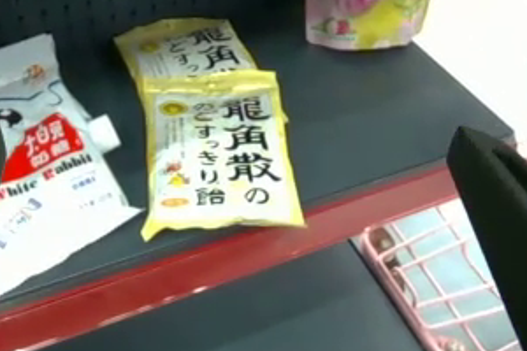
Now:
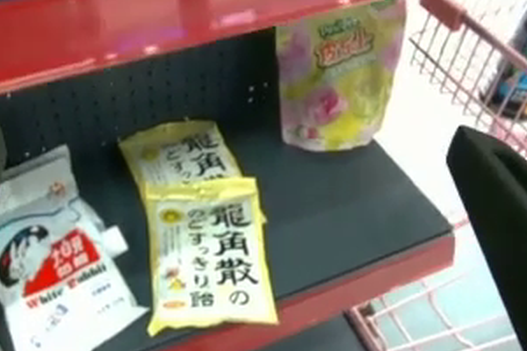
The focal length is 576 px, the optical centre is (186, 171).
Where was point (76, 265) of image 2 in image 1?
[54, 154]
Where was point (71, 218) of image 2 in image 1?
[50, 102]
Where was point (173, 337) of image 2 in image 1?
[172, 244]
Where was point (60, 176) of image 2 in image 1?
[40, 59]
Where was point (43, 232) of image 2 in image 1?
[15, 117]
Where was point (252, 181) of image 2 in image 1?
[271, 75]
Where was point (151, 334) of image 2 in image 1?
[146, 238]
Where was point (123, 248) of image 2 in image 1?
[114, 143]
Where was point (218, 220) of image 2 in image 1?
[231, 113]
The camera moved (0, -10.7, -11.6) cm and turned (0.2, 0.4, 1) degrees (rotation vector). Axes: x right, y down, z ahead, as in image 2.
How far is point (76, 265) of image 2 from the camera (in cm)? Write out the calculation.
In image 1: (54, 154)
Lens distortion: small
Corrected for the turn = (54, 154) rotated by (-0.2, -0.4, -1) degrees = (50, 158)
Shift in y = 158 - 265 = -107 px
Pixels from centre = 158 - 171 = -13 px
Depth = (focal length * move down - pixels from centre * move ahead) / shift = (576 * (-10.7) - (-13) * (-11.6)) / (-107) = (-6163.2 - 150.8) / (-107) = -6314 / (-107) = 59.0 cm
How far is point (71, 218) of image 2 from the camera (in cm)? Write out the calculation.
In image 1: (50, 102)
Lens distortion: small
Corrected for the turn = (50, 102) rotated by (-0.2, -0.4, -1) degrees = (45, 106)
Shift in y = 106 - 218 = -112 px
Pixels from centre = 106 - 171 = -65 px
Depth = (focal length * move down - pixels from centre * move ahead) / shift = (576 * (-10.7) - (-65) * (-11.6)) / (-112) = (-6163.2 - 754) / (-112) = -6917.2 / (-112) = 61.8 cm
